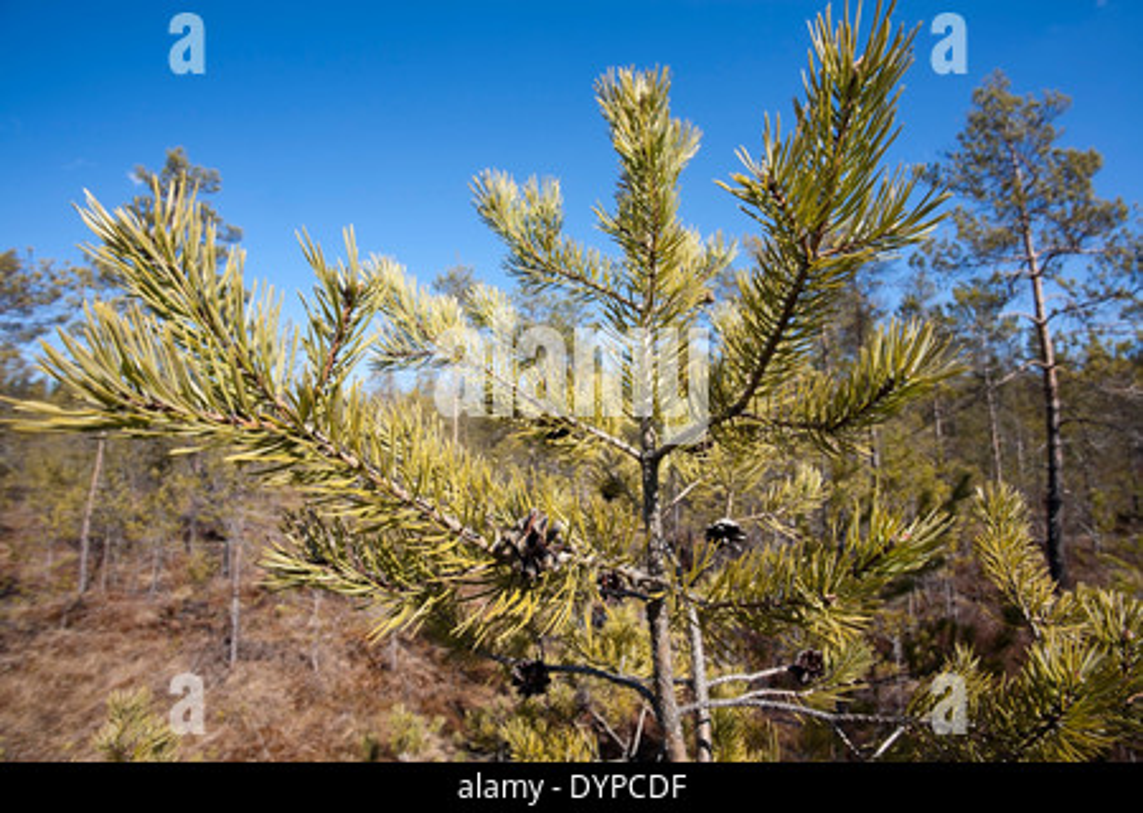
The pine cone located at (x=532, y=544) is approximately 3.7 cm in width.
